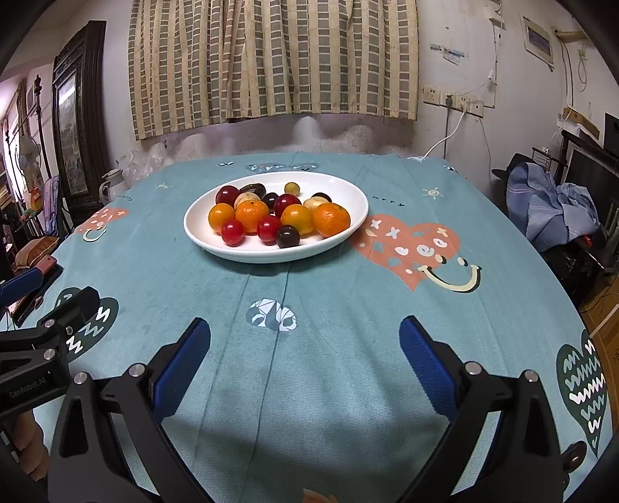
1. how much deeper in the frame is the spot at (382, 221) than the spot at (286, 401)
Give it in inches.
About 6.9 inches.
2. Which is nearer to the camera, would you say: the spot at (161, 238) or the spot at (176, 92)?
The spot at (161, 238).
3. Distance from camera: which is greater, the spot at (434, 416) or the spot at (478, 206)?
The spot at (478, 206).
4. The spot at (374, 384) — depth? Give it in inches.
About 5.7 inches.
